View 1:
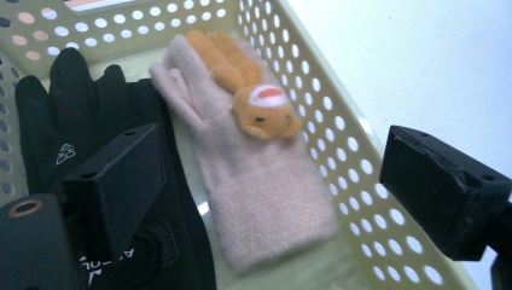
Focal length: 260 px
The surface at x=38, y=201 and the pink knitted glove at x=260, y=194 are 11.7 centimeters apart.
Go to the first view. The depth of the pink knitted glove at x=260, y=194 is 16.6 centimeters.
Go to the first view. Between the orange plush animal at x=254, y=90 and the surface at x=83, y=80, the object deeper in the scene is the surface at x=83, y=80.
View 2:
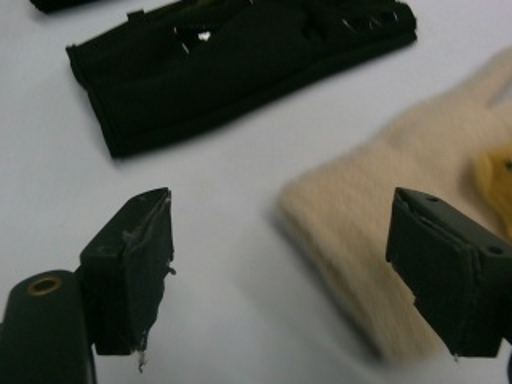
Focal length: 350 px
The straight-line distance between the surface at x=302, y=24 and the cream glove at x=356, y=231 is 12.3 centimeters.
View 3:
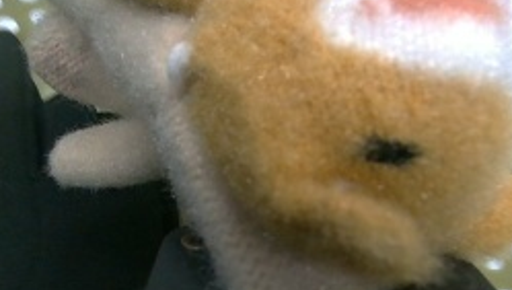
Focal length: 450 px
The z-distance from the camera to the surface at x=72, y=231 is 15.2 centimeters.
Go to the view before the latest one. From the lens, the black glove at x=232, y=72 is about 16.6 centimeters away.
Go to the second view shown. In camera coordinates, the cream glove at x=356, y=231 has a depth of 12.0 centimeters.
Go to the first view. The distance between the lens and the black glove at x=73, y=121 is 18.1 centimeters.
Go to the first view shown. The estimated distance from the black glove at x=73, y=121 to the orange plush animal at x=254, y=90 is 12.8 centimeters.
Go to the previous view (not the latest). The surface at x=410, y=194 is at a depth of 9.0 centimeters.
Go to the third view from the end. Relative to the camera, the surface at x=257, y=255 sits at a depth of 15.4 centimeters.
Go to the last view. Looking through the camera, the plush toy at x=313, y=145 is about 6.4 centimeters away.
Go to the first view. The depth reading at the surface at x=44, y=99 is 18.7 centimeters.
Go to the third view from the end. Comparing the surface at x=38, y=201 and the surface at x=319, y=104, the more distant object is the surface at x=319, y=104.
